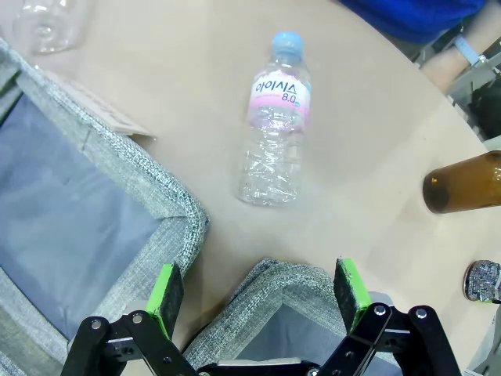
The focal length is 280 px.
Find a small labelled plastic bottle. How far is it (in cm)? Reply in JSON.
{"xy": [275, 117], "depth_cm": 22.8}
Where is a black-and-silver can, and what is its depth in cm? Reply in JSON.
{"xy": [483, 280], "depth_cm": 26.6}
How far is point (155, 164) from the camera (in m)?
0.159
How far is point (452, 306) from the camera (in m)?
0.285
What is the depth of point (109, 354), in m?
0.083
